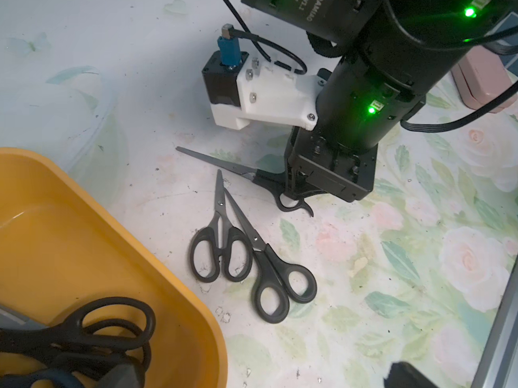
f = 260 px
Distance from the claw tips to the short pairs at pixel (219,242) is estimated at 17.0 cm.
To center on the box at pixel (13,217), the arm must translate left.
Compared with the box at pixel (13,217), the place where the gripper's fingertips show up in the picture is lower.
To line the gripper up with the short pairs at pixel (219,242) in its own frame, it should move 4.1 cm to the left and 5.0 cm down.
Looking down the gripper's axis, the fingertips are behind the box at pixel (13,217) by 14.0 cm.
